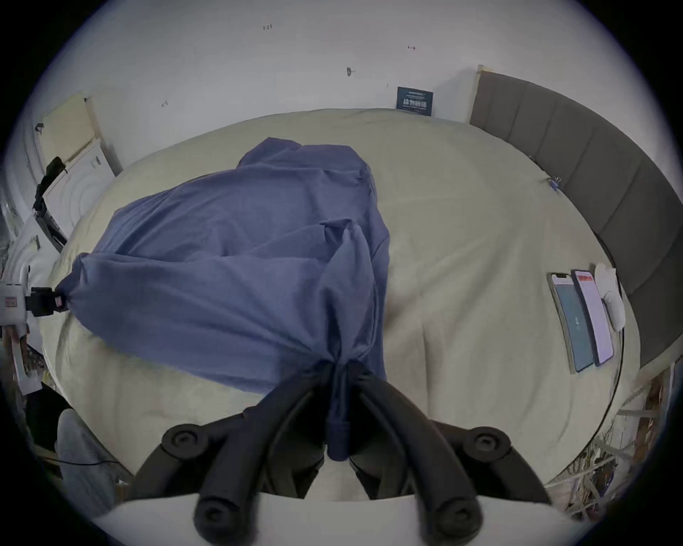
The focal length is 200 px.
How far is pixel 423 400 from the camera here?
0.12 m

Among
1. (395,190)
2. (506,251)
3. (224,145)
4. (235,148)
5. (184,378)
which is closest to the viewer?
(184,378)

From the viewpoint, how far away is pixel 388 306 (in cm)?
16.5

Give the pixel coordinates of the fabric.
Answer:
[240,240]

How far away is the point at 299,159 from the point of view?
27.9 centimetres

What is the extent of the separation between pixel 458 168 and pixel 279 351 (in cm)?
40.2

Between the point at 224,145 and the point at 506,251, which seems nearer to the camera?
the point at 506,251

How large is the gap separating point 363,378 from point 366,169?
27.8cm

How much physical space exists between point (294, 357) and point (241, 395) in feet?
0.21

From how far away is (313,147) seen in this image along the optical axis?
291mm

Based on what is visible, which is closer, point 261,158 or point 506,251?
point 506,251

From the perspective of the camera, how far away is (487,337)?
145mm

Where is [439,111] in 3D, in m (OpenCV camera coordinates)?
(0.474, -0.786, 0.693)

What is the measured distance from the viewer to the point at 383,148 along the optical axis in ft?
1.14

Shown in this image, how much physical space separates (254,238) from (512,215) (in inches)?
14.41

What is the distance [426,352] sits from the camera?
14.3cm

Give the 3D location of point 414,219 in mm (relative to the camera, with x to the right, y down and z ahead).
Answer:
(85, -63, 221)

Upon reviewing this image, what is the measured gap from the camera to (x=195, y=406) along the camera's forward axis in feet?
0.42

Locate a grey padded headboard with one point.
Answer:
(591, 154)
